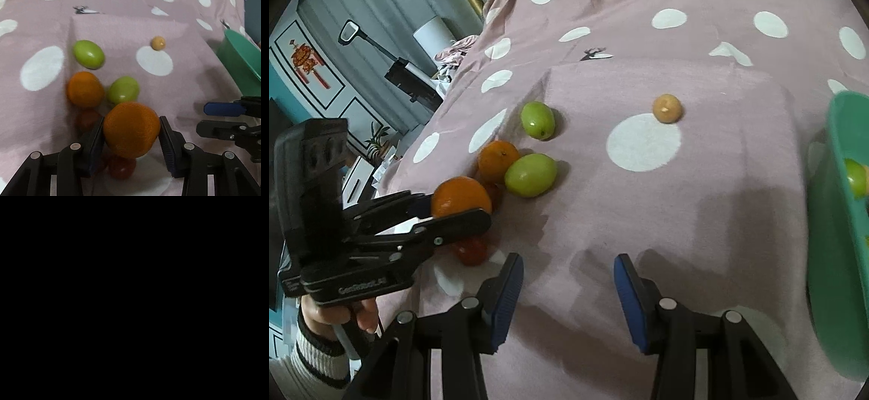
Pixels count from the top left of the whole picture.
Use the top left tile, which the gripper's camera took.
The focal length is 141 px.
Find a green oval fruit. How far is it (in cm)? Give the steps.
Position in the image: (123, 90)
Endpoints: (105, 94), (139, 86)
Span in pixels = √((139 - 105)² + (94 - 86)²) = 35 px
Physical span ≈ 4.2 cm
Depth = focal length · physical span / span in pixels = 141 · 4.2 / 35 = 16.9 cm
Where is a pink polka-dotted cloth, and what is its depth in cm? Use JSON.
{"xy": [19, 132], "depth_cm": 10.6}
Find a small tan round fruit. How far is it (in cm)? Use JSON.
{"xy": [158, 43], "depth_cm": 25.0}
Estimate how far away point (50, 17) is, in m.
0.250
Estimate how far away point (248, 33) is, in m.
0.563
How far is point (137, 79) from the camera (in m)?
0.211
